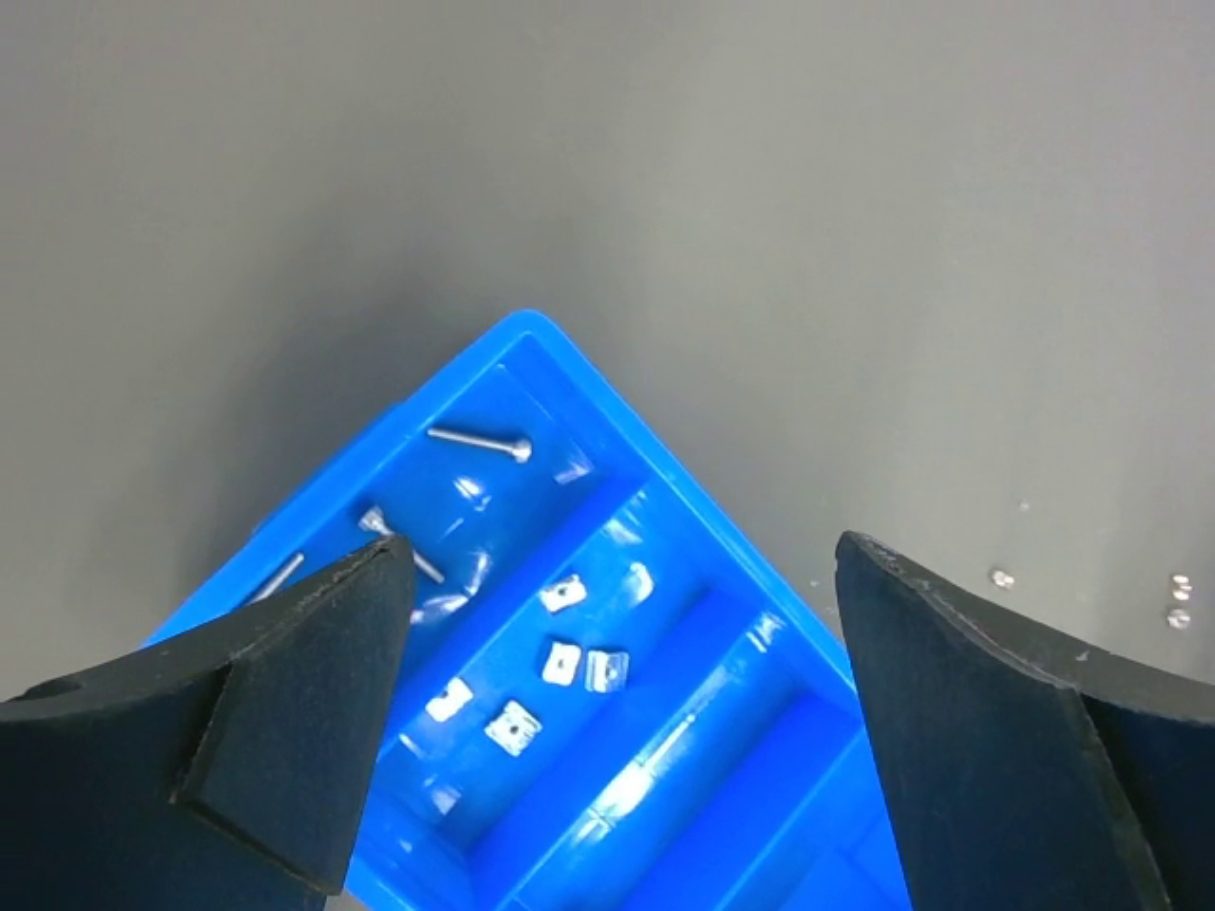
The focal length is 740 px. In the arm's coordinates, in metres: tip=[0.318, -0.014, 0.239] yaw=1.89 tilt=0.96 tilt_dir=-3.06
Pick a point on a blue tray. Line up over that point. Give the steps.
Blue tray: at (710, 782)
Where the gripper would land: (484, 517)
Error right in the picture ≈ 0.121 m
Error up in the picture ≈ -0.142 m
Picture right, in the arm's axes = (cos(yaw), sin(yaw)) = (cos(1.89), sin(1.89)) = (-0.314, 0.949)
Picture up, in the arm's axes = (-sin(yaw), cos(yaw)) = (-0.949, -0.314)
Move = error right × picture right + error up × picture up = 0.121 × (-0.314, 0.949) + (-0.142) × (-0.949, -0.314) = (0.097, 0.159) m
New position = tip + move = (0.318, -0.014) + (0.097, 0.159) = (0.415, 0.145) m
Distance to move = √(0.097² + 0.159²) = 0.186 m
Already lined up (within 0.02 m)? 0.186 ≥ 0.02, so no
